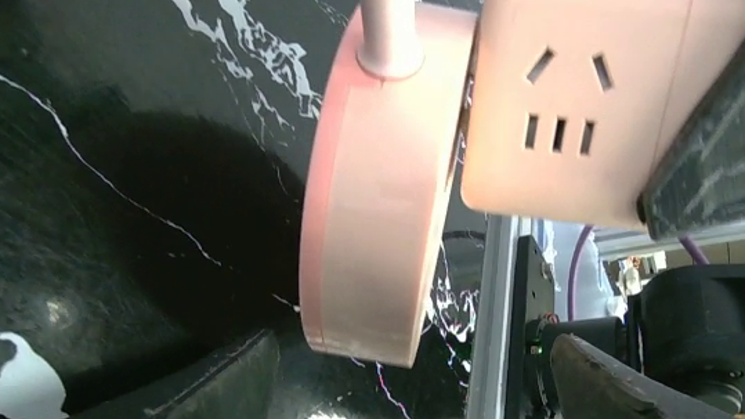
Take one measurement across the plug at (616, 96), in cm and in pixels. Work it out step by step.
True span ≈ 4.7 cm
Edge pixels: (475, 82), (695, 105)
Span in the image = sqrt((695 - 475)^2 + (105 - 82)^2) = 221 px
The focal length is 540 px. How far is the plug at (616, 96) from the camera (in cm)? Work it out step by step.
Depth = focal length * true span / span in the image = 540 * 4.7 / 221 = 11.5 cm
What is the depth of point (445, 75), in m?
0.112
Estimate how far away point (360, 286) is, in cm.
11.6
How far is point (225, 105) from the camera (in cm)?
16.5
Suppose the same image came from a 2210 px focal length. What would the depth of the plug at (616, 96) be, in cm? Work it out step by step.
Depth = focal length * true span / span in the image = 2210 * 4.7 / 221 = 47.0 cm
